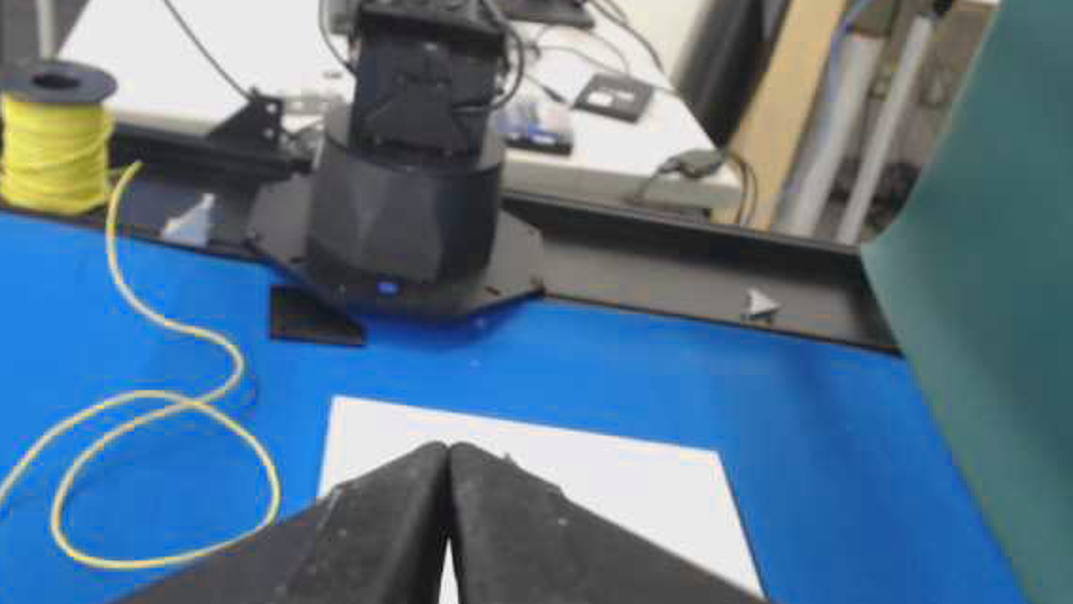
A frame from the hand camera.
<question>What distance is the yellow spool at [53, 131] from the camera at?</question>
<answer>Close to 78.0 cm.</answer>
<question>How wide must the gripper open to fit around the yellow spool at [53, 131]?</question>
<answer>6.8 cm or so.</answer>
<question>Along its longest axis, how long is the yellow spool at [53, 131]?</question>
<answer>Best guess, 10.2 cm.</answer>
